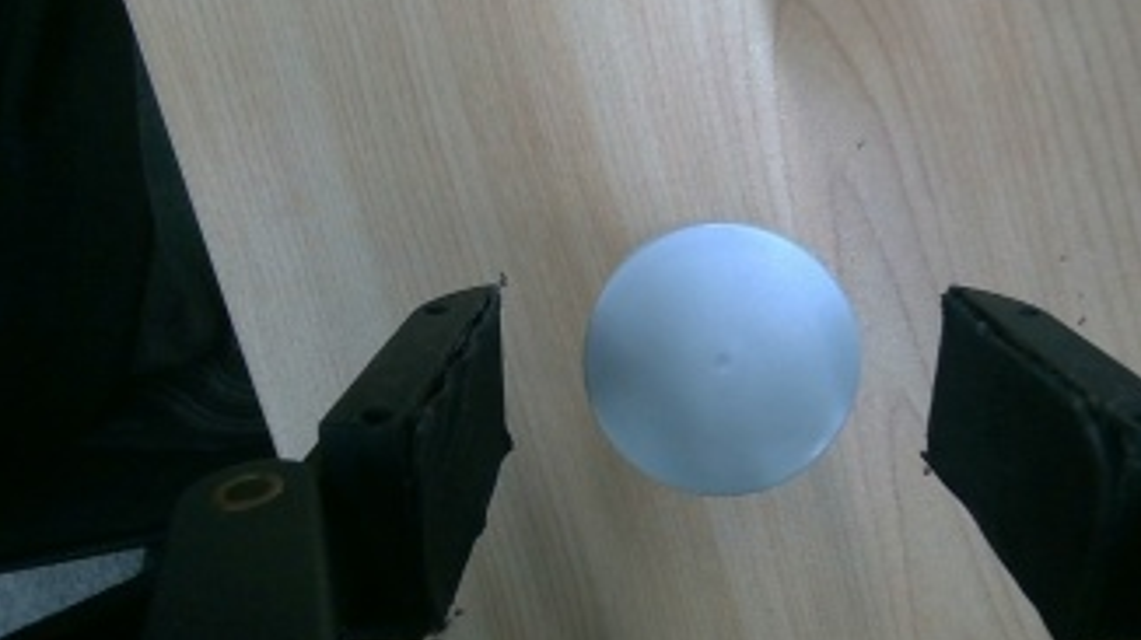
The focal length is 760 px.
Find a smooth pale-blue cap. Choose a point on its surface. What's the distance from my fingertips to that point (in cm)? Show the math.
Where the fingertips would meet: pixel (713, 334), depth ≈ 11.2 cm
Smooth pale-blue cap: pixel (722, 333), depth ≈ 10.8 cm
Ahead = object depth - fingertip depth = 10.8 - 11.2 = -0.4 cm
Right of the fingertips ≈ 0.1 cm
Down from the fingertips ≈ 0.0 cm
Total distance = sqrt(ahead^2 + right^2 + down^2) = sqrt((-0.4)^2 + 0.1^2 + 0.0^2) = 0.4 cm
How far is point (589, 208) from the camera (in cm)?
16.1
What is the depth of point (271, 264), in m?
0.162
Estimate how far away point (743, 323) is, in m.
0.108
